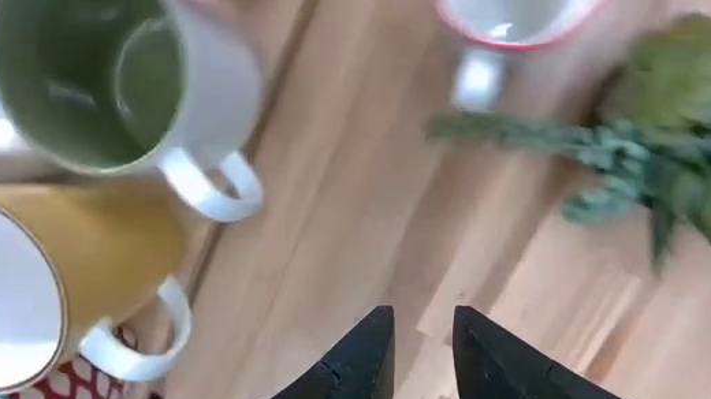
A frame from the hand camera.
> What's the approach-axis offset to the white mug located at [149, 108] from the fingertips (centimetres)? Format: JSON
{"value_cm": 19.7}
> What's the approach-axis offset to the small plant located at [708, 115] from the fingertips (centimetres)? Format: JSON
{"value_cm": 13.9}
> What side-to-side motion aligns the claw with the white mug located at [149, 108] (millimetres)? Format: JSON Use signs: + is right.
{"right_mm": -163}
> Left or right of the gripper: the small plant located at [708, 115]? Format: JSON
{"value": "right"}
